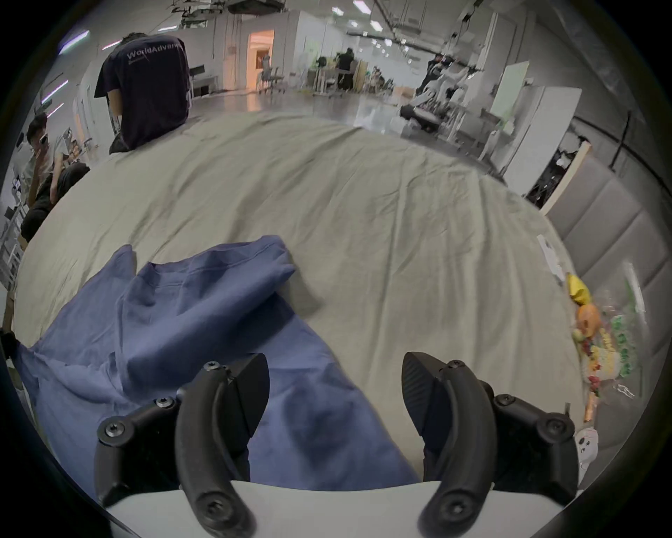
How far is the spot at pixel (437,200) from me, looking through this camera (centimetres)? 31.5 cm.
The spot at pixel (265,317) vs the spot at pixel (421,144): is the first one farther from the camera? No.
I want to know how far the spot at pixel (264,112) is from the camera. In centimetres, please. 55.5 cm.
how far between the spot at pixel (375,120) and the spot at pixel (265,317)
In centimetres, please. 343.8 cm.
